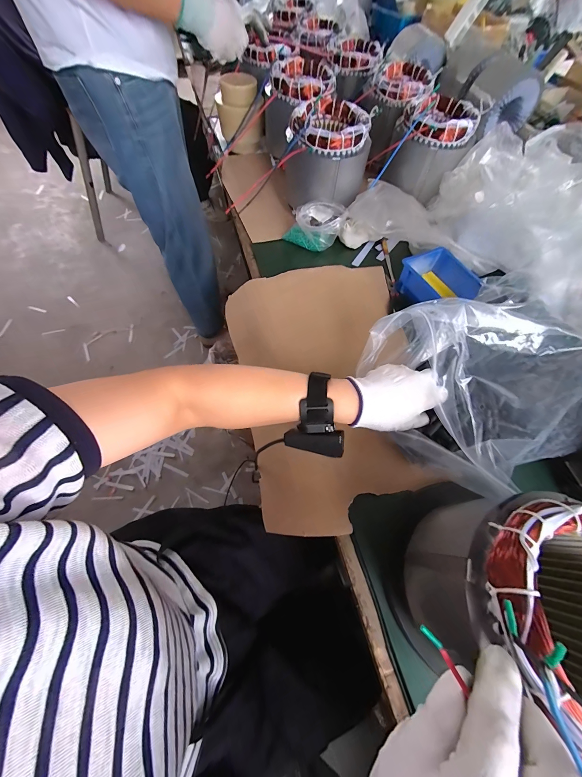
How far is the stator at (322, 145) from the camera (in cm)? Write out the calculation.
Edges: (328, 96), (328, 203)
True size ~ 21.4 cm
Apparent size = 203 - 96 = 107 px
Focal length ~ 280 px
Distance from the camera = focal length * true size / apparent size = 280 * 21.4 / 107 = 56.0 cm
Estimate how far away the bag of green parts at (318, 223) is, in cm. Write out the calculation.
Edges: (326, 202), (306, 249)
True size ~ 10.0 cm
Apparent size = sqrt((326 - 306)**2 + (249 - 202)**2) = 51 px
Distance from the camera = focal length * true size / apparent size = 280 * 10.0 / 51 = 54.9 cm
